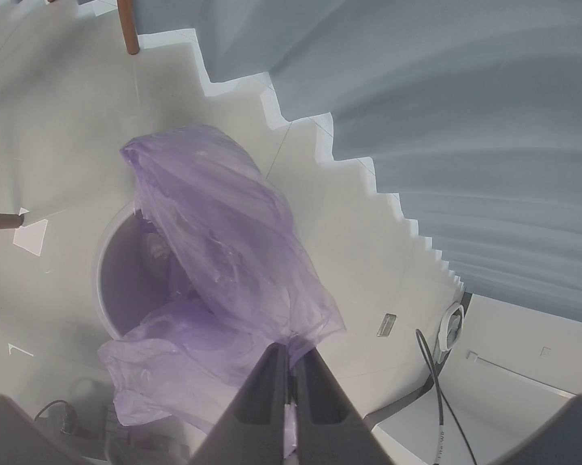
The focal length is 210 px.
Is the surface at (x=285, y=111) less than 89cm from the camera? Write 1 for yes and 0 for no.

1

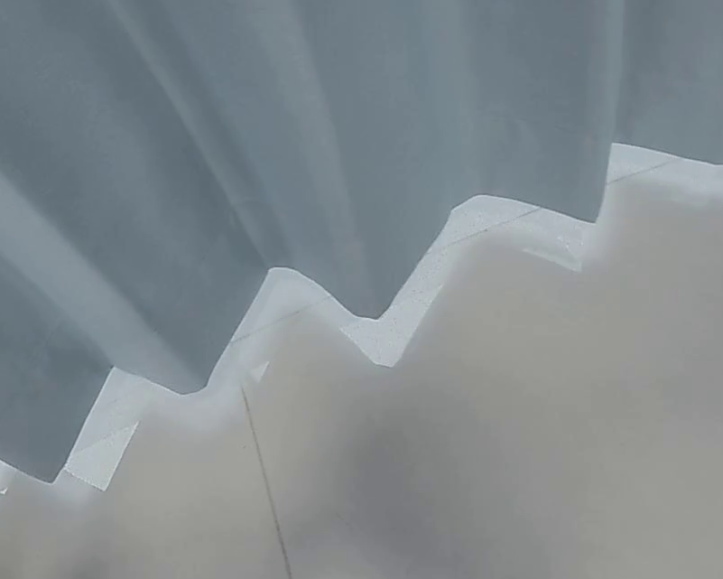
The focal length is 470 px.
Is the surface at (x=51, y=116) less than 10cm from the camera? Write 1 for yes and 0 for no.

0

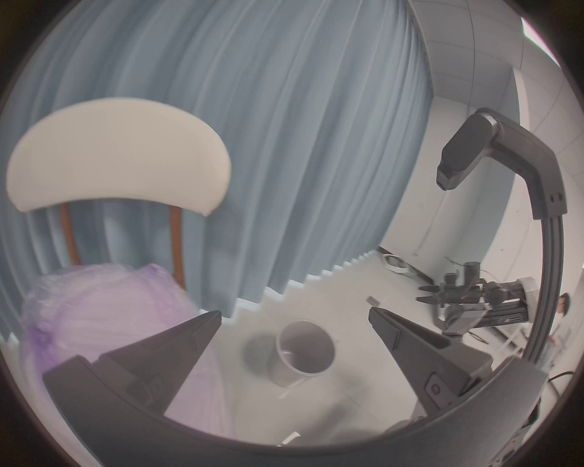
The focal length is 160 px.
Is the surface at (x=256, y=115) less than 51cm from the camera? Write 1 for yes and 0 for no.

1

